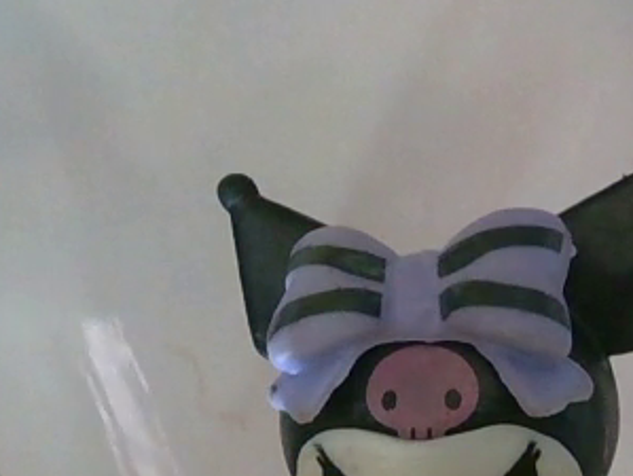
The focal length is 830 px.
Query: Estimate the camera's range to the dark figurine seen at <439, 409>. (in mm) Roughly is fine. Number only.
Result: 78
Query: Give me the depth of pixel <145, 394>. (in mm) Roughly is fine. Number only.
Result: 192
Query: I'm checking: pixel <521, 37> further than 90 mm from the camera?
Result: Yes
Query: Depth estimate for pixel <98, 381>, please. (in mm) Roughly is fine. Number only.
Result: 195
